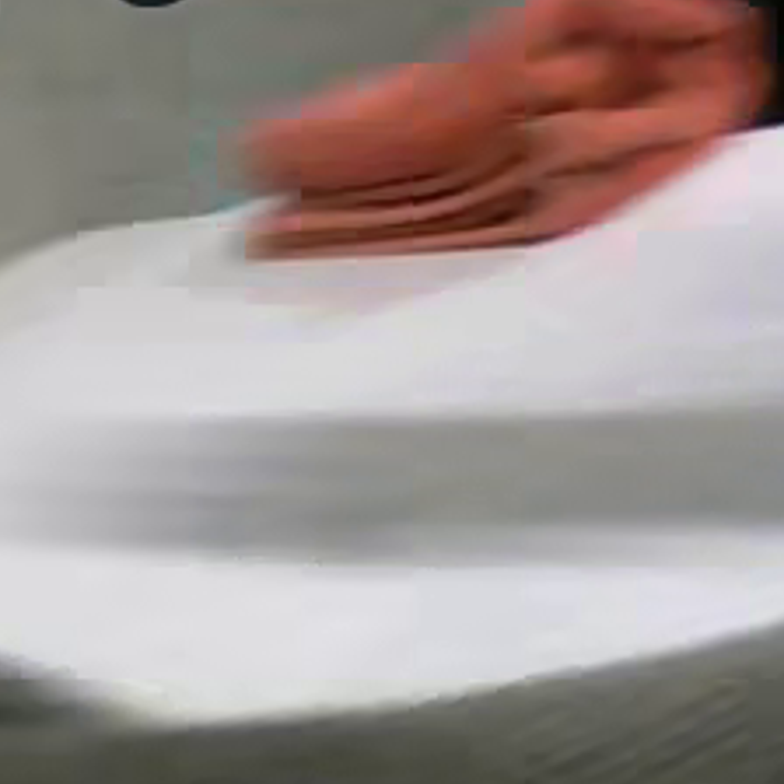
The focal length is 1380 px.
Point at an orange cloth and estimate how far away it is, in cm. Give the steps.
Position in the image: (596, 89)
Edges: (463, 53), (556, 237)
Span in pixels = √((556 − 463)² + (237 − 53)²) = 206 px
Physical span ≈ 9.2 cm
Depth = focal length × physical span / span in pixels = 1380 × 9.2 / 206 = 61.6 cm
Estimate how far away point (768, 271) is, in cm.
47.8
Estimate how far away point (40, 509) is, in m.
0.46
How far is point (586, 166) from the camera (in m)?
0.58
